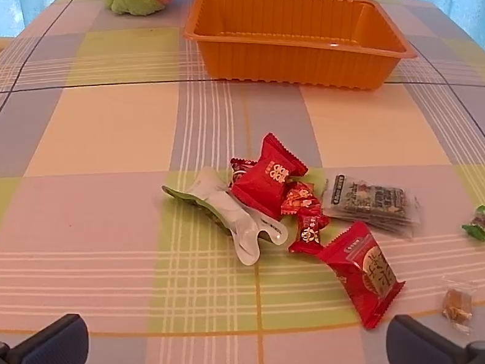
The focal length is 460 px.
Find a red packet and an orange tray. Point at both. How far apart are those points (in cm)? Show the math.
Red packet: at (354, 255), depth: about 30.3 cm
Orange tray: at (337, 48), depth: about 47.6 cm
Gap in the image plane: about 21.0 cm
Depth gap = 47.6 - 30.3 = 17.3 cm
Total distance = sqrt(gap in the image plane^2 + depth gap^2) = sqrt(21.0^2 + 17.3^2) = 27.2 cm
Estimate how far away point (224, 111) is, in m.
0.498
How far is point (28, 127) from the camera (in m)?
0.470
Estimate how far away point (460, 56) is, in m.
0.646
